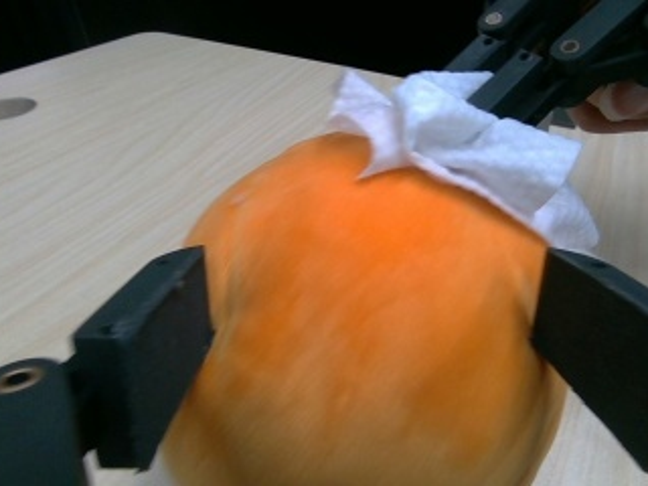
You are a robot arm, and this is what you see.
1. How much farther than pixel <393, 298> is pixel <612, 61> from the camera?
Pixel <612, 61> is farther by 38 millimeters.
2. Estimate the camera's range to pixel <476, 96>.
The camera is 123 millimeters from pixel <476, 96>.
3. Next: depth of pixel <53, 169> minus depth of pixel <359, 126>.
Roughly 203 millimeters farther from the camera.
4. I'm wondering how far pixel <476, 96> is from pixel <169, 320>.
Looks like 101 millimeters.
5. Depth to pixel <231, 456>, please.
Roughly 81 millimeters from the viewpoint.
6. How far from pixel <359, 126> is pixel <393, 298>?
roughly 43 millimeters
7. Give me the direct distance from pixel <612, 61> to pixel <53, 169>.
About 325 millimeters apart.
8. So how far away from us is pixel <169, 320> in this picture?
Maybe 73 millimeters.
